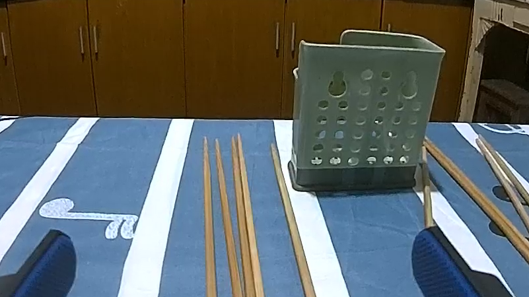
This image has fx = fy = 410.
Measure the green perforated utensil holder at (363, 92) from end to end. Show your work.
Actual size ~ 15.9 cm
Edge pixels: (362, 189), (371, 31)
Size in the image = sqrt((371 - 362)**2 + (189 - 31)**2) = 158 px
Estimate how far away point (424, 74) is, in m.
0.342
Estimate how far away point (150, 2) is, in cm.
146.2
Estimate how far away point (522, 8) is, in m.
1.096
